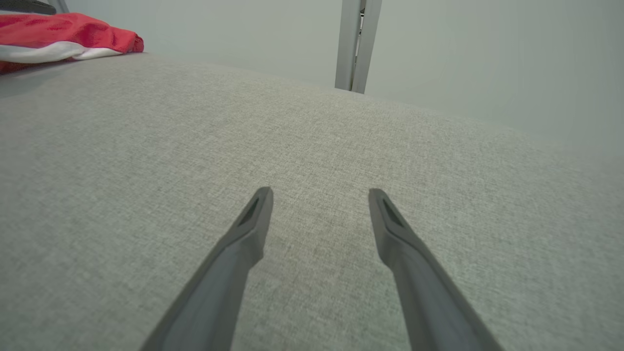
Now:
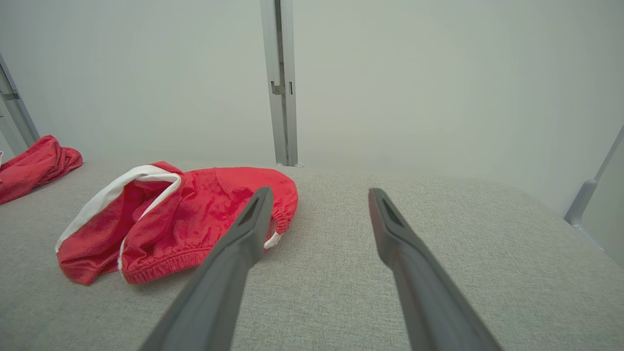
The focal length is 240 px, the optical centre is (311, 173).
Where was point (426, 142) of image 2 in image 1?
[576, 98]
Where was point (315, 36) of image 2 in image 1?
out of view
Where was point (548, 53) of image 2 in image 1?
out of view
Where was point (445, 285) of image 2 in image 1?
on the gripper
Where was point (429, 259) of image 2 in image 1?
on the gripper
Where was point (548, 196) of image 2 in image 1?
out of view
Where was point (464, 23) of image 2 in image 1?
out of view
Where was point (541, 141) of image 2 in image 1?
out of view
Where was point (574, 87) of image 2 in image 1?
out of view
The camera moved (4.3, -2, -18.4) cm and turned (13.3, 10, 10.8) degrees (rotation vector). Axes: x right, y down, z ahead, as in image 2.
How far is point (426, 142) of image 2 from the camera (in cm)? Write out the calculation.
In image 1: (576, 98)
Lens distortion: too large to triangulate
Depth by eye ≈ 72.2 cm
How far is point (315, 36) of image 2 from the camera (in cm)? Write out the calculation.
In image 1: out of view, so can't triangulate
Depth by eye ≈ 64.0 cm
